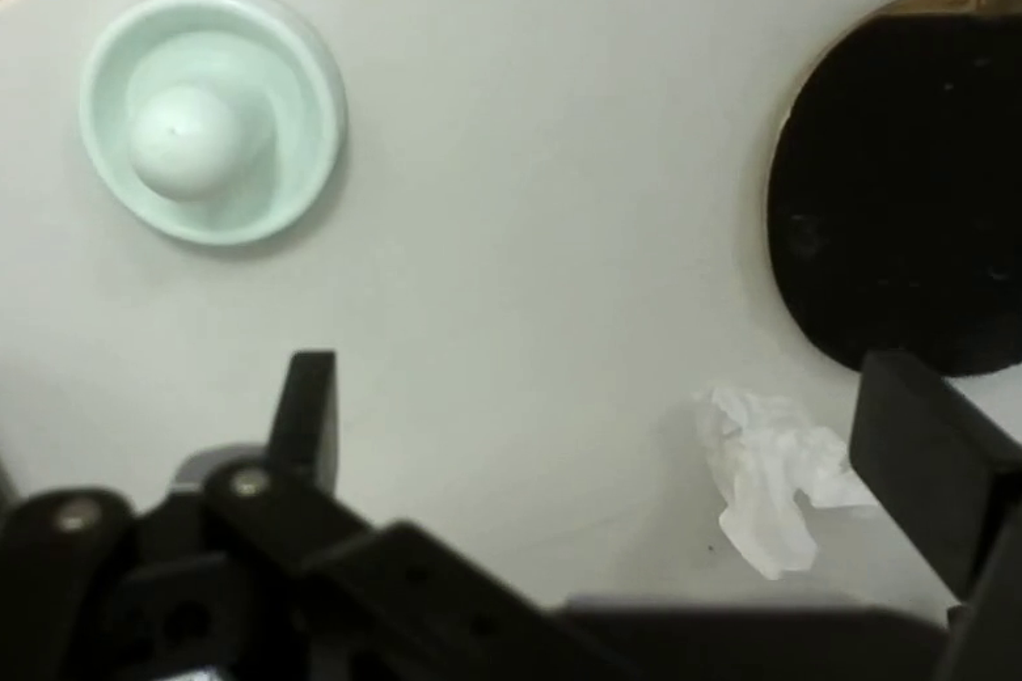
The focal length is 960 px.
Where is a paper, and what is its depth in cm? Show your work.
Pixel: (776, 455)
Opposite edges: (730, 386), (817, 549)
Size in pixels = sqrt((817 - 730)^2 + (549 - 386)^2) = 185 px
True size ≈ 7.4 cm
Distance = focal length * true size / size in pixels = 960 * 7.4 / 185 = 38.4 cm
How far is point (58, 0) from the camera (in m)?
0.367
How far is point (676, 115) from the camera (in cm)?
37.2
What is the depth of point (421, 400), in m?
0.431
